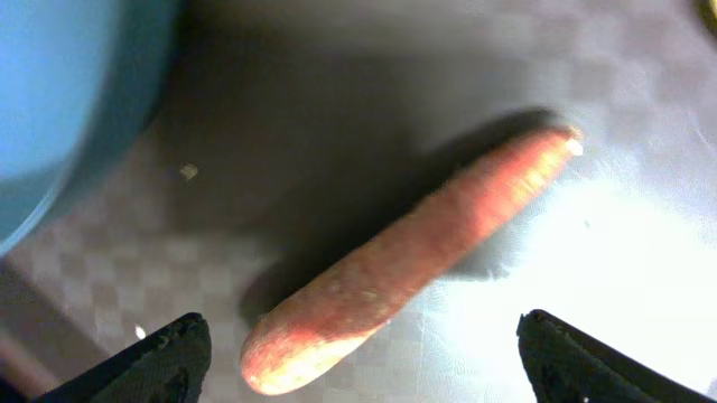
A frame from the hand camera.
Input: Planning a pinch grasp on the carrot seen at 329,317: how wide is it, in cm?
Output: 2.1 cm.
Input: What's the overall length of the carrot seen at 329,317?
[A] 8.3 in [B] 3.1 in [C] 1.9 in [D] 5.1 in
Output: D
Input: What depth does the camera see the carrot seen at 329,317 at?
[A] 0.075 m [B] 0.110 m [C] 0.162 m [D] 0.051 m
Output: B
